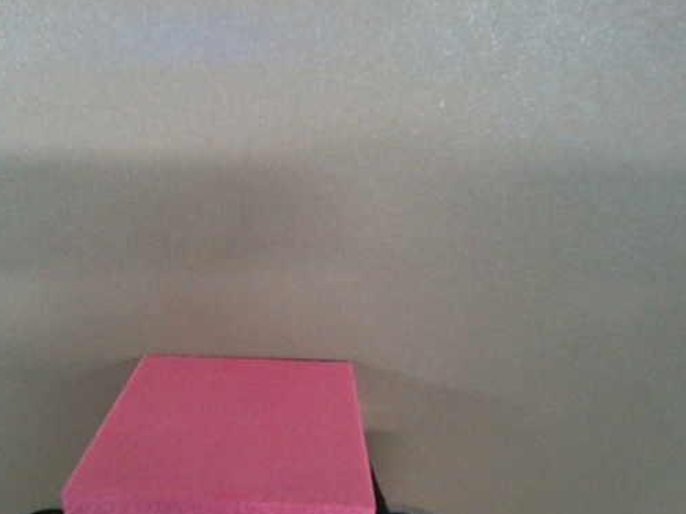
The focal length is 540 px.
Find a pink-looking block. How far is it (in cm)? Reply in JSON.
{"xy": [219, 494], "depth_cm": 10.1}
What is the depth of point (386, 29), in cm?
12.4
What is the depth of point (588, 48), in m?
0.12
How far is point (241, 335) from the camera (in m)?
0.15
